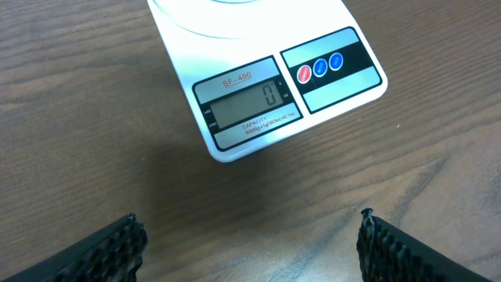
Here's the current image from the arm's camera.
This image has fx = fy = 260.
How far is the display located at (260, 98) in front of your fingers, counting only the direction they point? In the pointing direction, the distance still to close between the jaws and the display located at (260, 98) is 11.5 centimetres.
I'm the arm. In my wrist camera, how far is the scale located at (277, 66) above or below where I'm pointing? According to the wrist camera, the scale sits relative to the claw's center line at 3.8 centimetres up.
How far ahead of the fingertips is the scale, measured along the gripper's pointing direction? The along-axis distance from the fingertips to the scale works out to 13.2 centimetres.
What vertical correction in the tool frame aligns the tool tip with the display located at (260, 98)? The vertical component of the display located at (260, 98)'s offset from the gripper axis, in the wrist image, is 1.7 centimetres up.
Should the hand be moved left or right to match up with the scale? To line up with the scale, the gripper must shift right.
